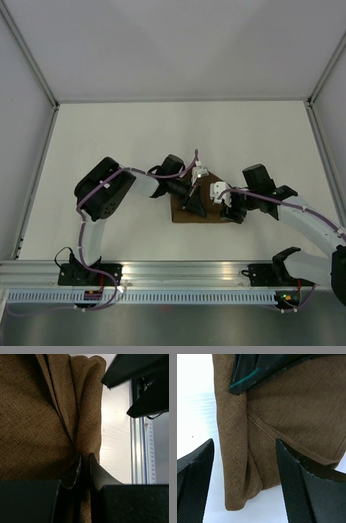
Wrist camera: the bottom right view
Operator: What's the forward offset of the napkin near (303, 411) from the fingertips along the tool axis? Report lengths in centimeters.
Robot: 6.4 centimeters forward.
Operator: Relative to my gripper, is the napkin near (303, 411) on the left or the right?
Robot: Right, as far as I can tell.
